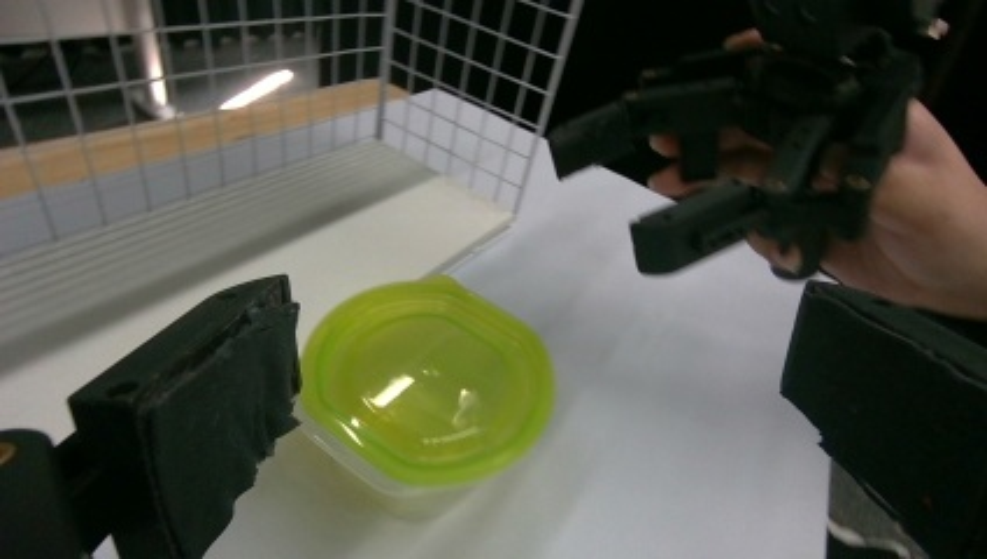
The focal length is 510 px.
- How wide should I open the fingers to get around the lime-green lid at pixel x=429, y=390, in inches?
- Something like 4.0 inches.
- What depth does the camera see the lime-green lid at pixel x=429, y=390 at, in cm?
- It's 21.3 centimetres away.
